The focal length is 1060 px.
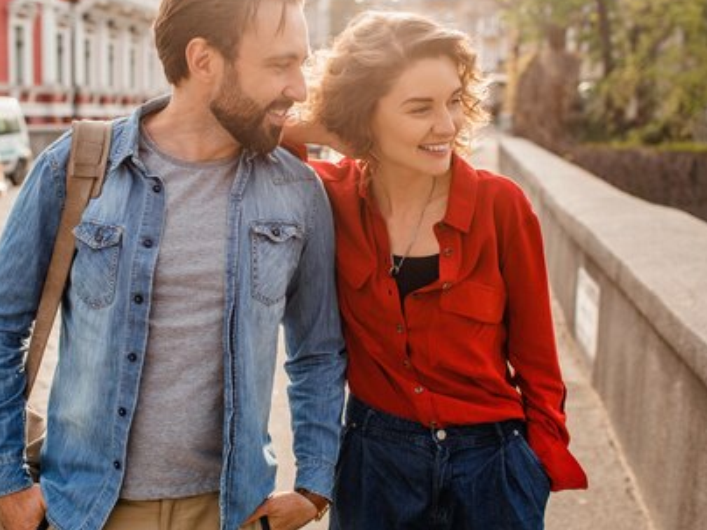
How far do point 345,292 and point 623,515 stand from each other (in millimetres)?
2586

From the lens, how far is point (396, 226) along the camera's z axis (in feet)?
8.21

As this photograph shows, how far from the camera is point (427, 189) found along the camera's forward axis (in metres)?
2.53

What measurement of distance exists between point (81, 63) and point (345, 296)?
40.6m

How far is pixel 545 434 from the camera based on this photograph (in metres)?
2.45

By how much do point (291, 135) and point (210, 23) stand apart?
0.48m

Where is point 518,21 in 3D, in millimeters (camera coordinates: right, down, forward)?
(4984, -7341, 32422)

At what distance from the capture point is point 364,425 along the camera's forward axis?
2508mm

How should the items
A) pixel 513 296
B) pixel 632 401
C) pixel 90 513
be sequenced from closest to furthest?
pixel 90 513 → pixel 513 296 → pixel 632 401

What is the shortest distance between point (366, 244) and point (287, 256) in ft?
0.76

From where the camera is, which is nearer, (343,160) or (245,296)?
(245,296)

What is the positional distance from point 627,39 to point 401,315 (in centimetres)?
2790

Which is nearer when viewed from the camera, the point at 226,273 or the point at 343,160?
the point at 226,273

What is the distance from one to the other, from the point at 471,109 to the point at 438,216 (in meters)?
0.29

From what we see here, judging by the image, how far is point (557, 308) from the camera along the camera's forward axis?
9756mm

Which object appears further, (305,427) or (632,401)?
(632,401)

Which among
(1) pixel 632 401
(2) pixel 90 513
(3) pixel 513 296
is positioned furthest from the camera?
(1) pixel 632 401

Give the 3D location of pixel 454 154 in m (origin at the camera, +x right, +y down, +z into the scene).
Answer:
(0.24, -0.26, 2.53)

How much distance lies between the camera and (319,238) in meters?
2.39

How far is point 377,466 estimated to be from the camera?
2.45 m

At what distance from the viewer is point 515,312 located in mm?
2471

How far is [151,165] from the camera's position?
2191 millimetres

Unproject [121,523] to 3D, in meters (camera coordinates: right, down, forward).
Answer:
(-0.47, 0.52, 2.12)
